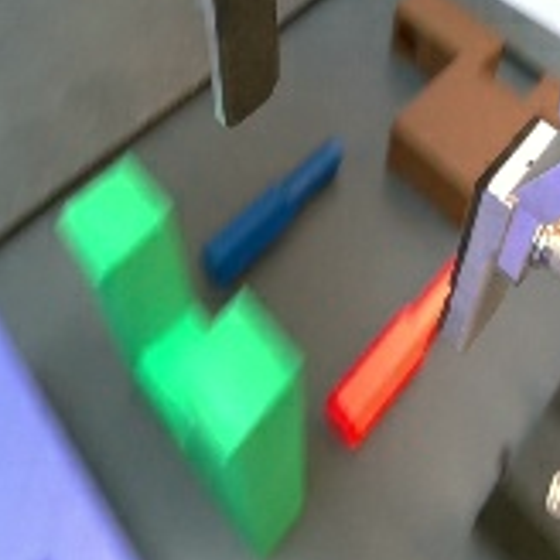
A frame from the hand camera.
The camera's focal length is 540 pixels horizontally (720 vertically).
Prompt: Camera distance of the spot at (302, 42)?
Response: The spot at (302, 42) sits about 16.0in away.

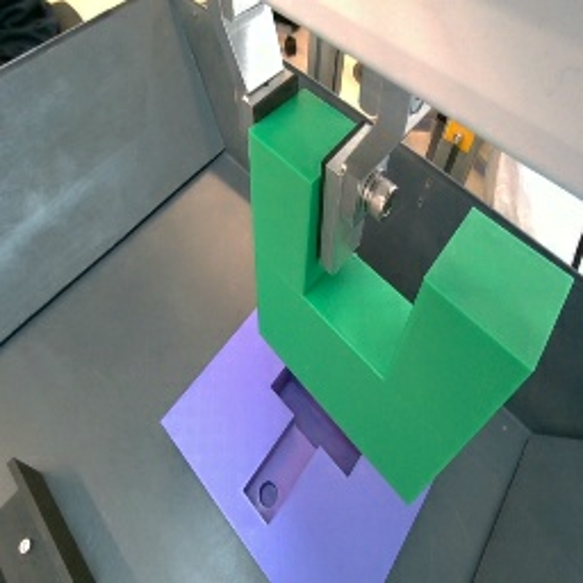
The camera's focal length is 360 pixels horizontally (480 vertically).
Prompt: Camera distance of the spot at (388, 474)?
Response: The spot at (388, 474) sits about 6.6in away.

